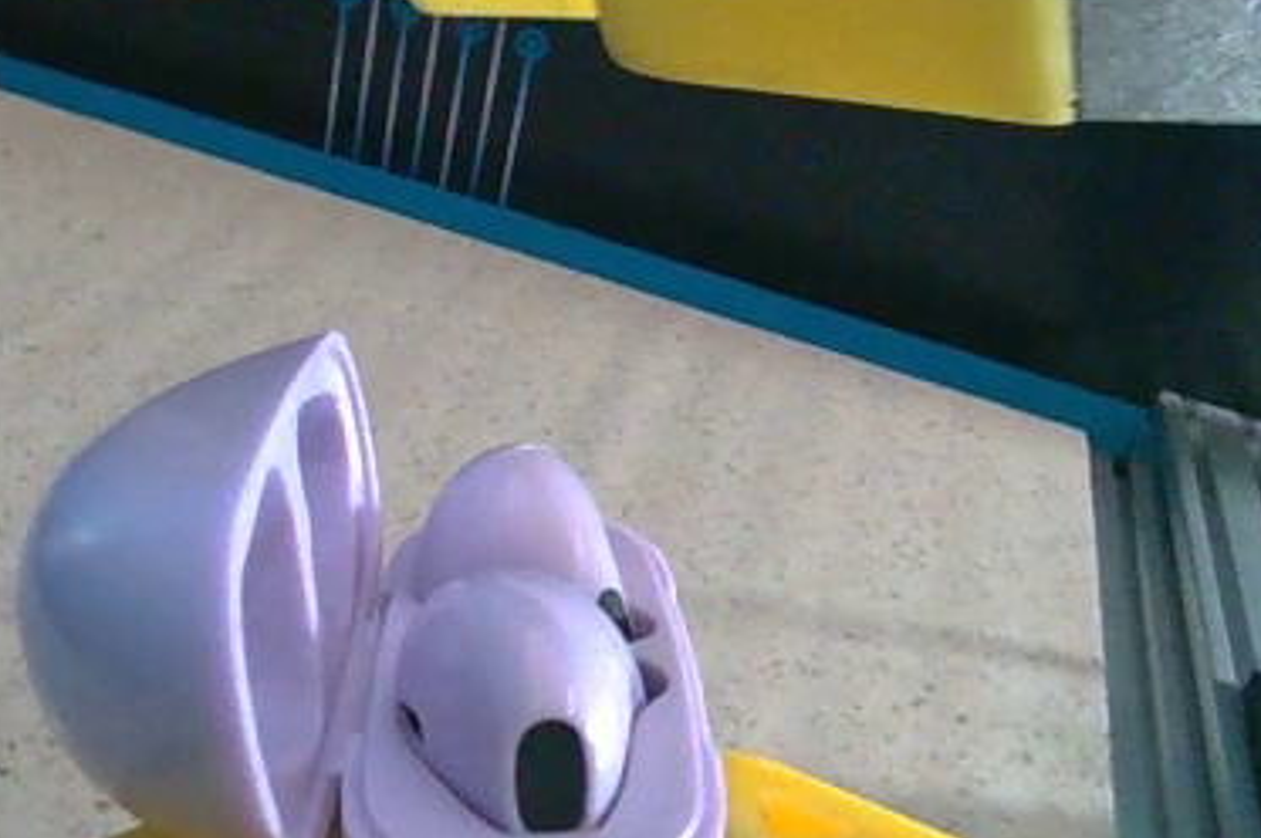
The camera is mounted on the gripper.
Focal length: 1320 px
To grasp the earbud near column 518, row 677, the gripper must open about 1.3 centimetres.
